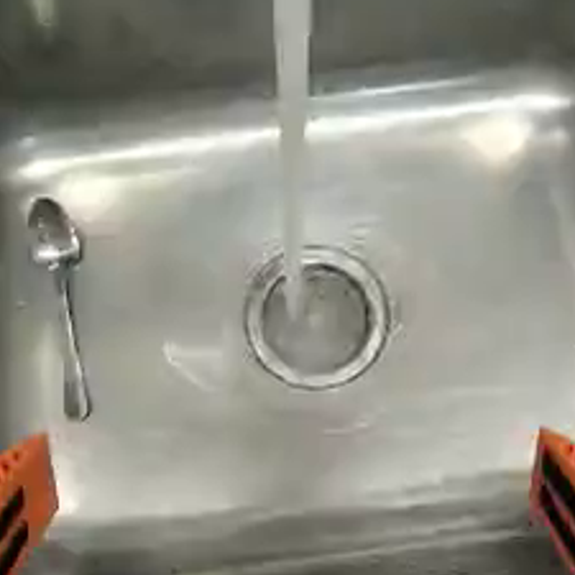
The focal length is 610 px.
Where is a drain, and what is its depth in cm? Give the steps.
Position in the image: (328, 346)
Edges: (246, 319), (389, 319)
Size in pixels = 389 - 246 = 143 px
Physical size ≈ 11.4 cm
Distance = focal length × physical size / size in pixels = 610 × 11.4 / 143 = 48.6 cm
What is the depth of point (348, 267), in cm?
49.0
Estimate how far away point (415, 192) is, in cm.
49.1
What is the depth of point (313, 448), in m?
0.468
